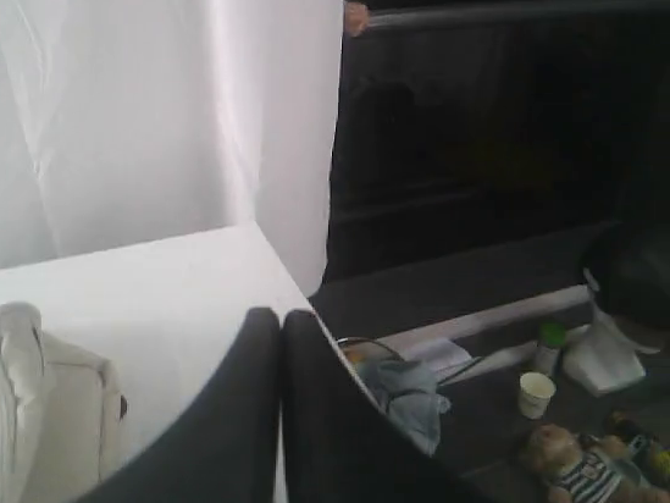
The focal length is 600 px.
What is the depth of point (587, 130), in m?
2.359
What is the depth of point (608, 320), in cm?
134.0
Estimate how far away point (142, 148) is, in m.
0.775
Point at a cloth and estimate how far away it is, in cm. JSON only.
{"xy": [403, 387], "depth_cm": 128.4}
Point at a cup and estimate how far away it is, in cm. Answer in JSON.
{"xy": [538, 390], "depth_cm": 133.7}
